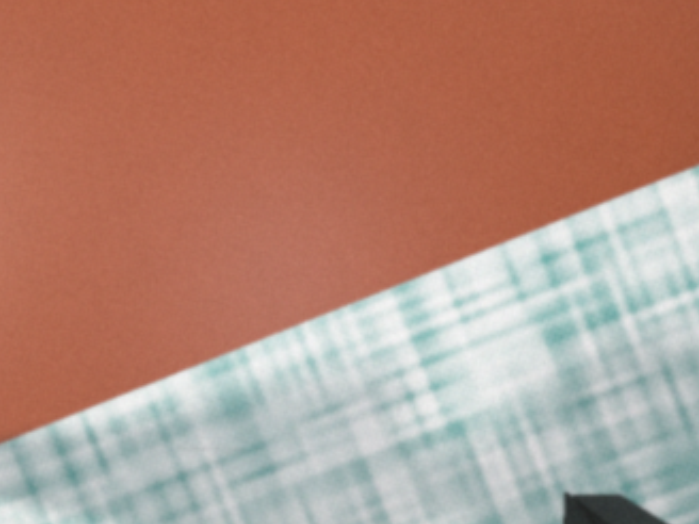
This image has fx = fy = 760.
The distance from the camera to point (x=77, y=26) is twelve centimetres.
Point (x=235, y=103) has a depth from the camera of twelve centimetres.
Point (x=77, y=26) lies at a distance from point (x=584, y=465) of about eleven centimetres.
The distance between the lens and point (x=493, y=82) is twelve centimetres.
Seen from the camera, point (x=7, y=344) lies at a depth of twelve centimetres.
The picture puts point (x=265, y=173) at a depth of twelve centimetres.
